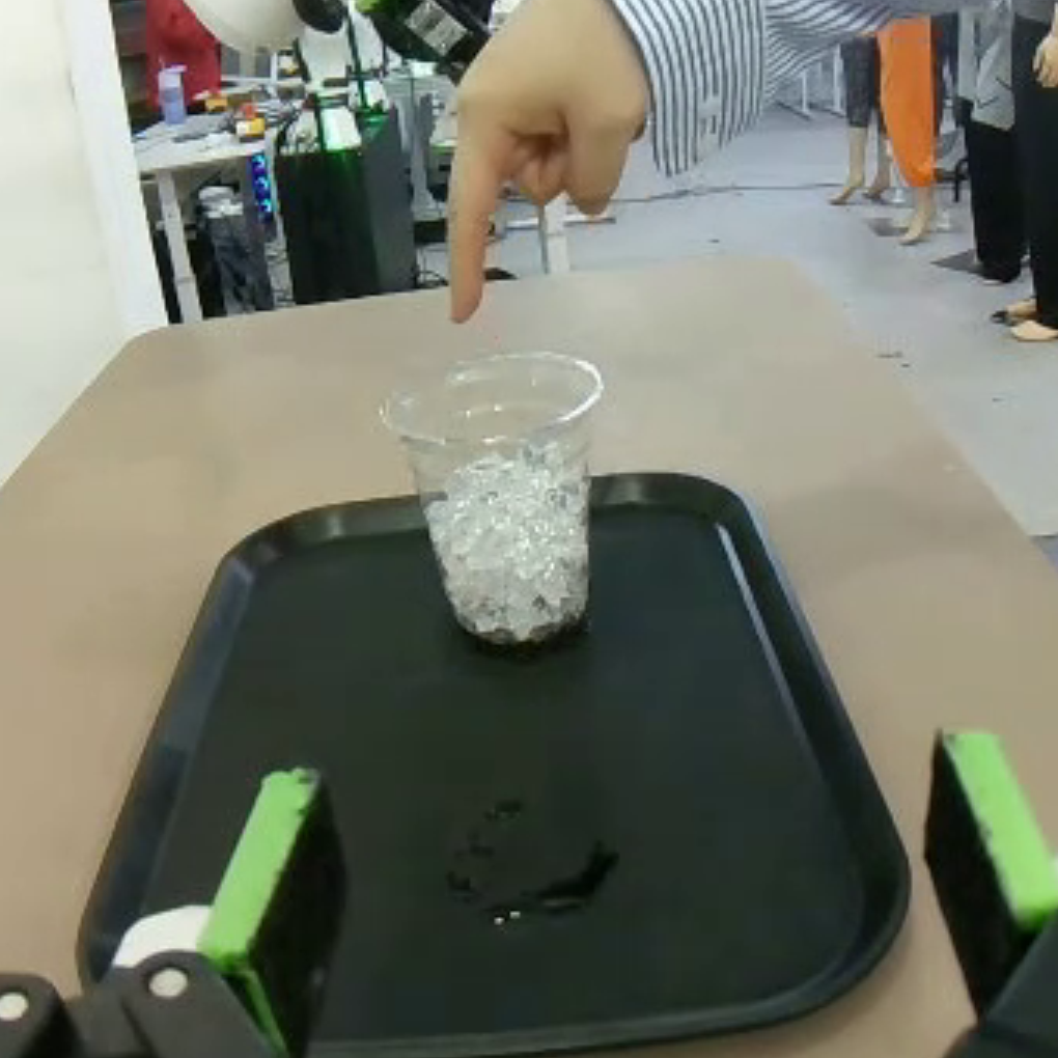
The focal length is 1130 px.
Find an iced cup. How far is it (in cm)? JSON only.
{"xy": [471, 471], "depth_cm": 42.1}
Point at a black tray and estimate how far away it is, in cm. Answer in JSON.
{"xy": [645, 788], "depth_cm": 37.1}
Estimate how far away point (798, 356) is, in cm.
71.0
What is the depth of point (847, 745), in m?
0.360
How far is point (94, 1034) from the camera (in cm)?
9.0
